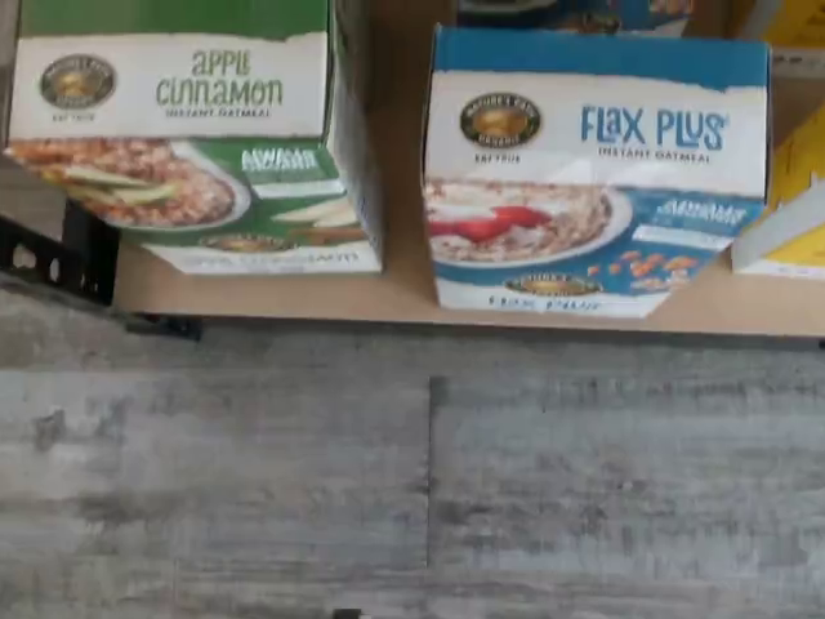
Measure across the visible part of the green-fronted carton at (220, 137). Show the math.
Actual size ≈ 15.0 cm
Edge pixels: (9, 137), (366, 137)
Apparent size = 366 − 9 = 357 px
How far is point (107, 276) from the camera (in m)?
0.493
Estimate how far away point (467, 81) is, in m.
0.288
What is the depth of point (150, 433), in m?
0.566
